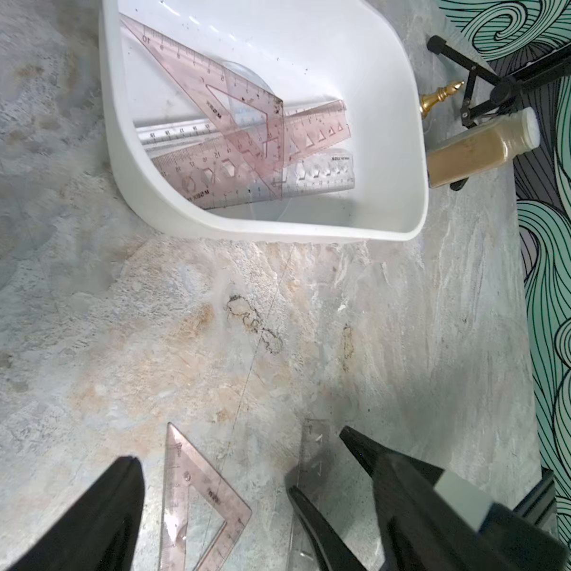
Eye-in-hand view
The gripper tips — how far from the pink triangle near <198, 509>? [cm]
12.8 cm
